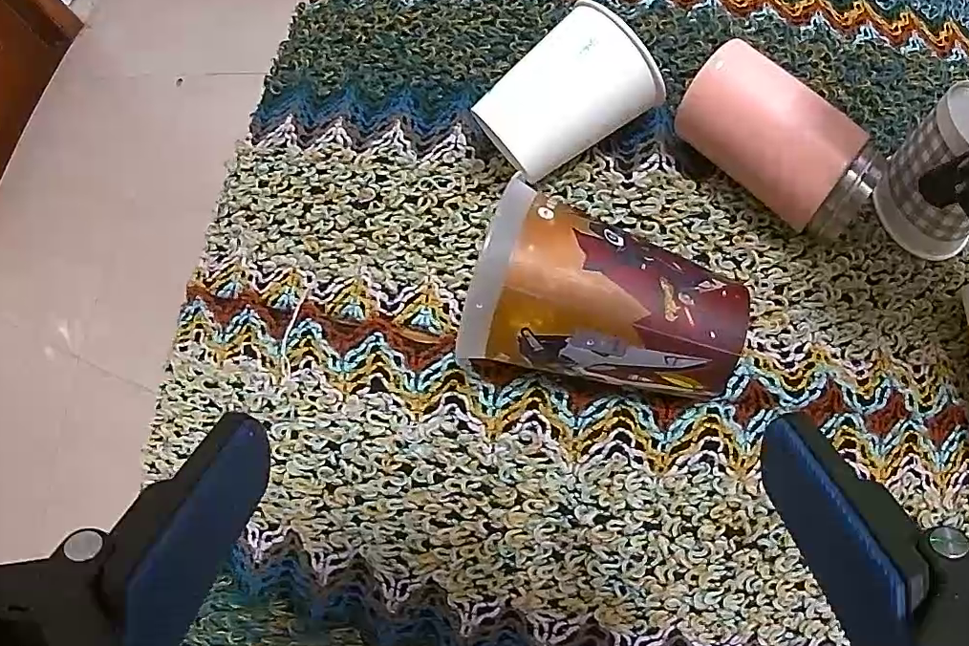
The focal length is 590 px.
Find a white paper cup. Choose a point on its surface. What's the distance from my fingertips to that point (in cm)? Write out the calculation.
Where the fingertips would meet: pixel (509, 403), depth ≈ 13.1 cm
White paper cup: pixel (590, 75), depth ≈ 27.7 cm
Forward = object depth − fingertip depth = 27.7 − 13.1 = 14.6 cm
Right of the fingertips ≈ 3.9 cm
Down from the fingertips ≈ -12.0 cm
Straight-line distance = √(forward² + right² + down²) = √(14.6² + 3.9² + (-12.0)²) = 19.3 cm
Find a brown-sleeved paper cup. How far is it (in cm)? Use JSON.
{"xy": [568, 294], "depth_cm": 22.6}
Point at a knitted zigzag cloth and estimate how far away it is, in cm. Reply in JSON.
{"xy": [509, 609], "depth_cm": 24.5}
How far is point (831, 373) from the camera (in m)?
0.259
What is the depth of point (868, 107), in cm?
31.3
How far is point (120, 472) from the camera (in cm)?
96.6
